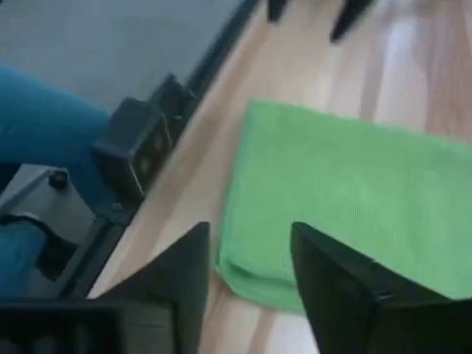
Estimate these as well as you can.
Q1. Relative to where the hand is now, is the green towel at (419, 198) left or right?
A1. right

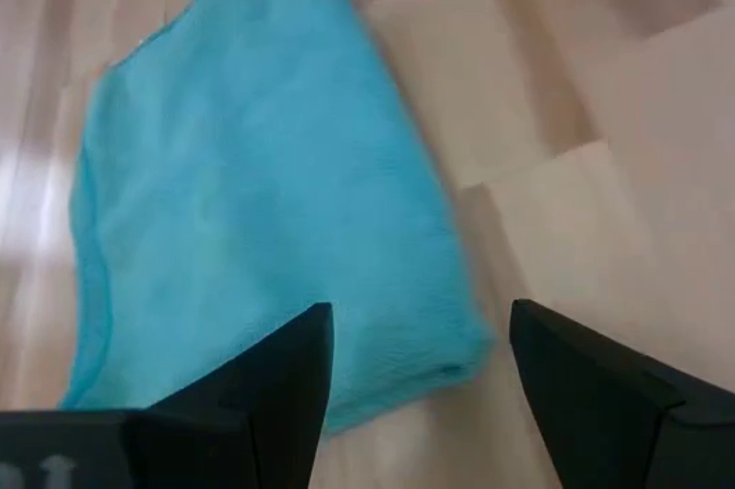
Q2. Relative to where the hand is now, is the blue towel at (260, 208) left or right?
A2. left

